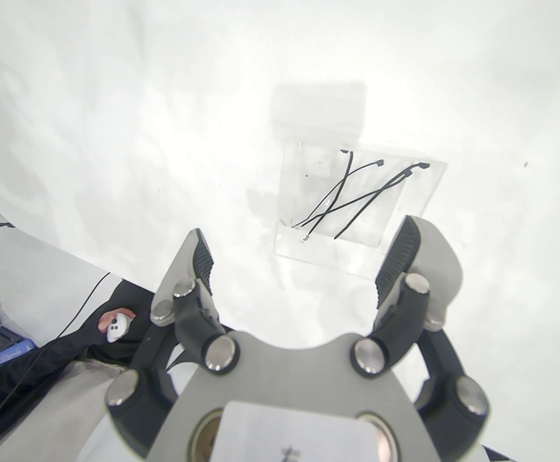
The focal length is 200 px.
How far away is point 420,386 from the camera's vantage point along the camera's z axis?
0.25 meters

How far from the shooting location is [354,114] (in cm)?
13.7

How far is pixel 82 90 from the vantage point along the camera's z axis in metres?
0.18

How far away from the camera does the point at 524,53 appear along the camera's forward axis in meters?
0.10

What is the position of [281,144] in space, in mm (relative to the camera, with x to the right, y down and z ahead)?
(-13, -58, 158)

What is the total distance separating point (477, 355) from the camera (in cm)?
20.6

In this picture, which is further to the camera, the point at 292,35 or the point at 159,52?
the point at 159,52

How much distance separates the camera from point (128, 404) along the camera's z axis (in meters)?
0.06

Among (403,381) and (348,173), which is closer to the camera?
(348,173)

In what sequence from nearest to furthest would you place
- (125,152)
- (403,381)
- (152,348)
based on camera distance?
(152,348) < (125,152) < (403,381)

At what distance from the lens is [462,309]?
186 mm

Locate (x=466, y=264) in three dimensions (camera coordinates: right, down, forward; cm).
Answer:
(14.5, 4.1, 16.6)

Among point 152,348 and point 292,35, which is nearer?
point 152,348

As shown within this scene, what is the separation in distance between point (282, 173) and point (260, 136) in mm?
35

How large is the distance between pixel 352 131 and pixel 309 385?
14.5cm

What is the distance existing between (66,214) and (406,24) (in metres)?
0.41

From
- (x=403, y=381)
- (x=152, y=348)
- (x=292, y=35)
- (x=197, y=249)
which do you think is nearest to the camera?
(x=152, y=348)

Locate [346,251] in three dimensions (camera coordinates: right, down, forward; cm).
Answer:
(4.8, 3.4, 18.8)

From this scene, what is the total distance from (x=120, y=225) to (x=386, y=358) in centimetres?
31.6

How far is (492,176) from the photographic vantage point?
0.13m

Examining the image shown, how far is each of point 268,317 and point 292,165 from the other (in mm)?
207

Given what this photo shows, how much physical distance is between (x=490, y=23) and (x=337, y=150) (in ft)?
0.33

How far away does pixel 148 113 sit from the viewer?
0.17 metres
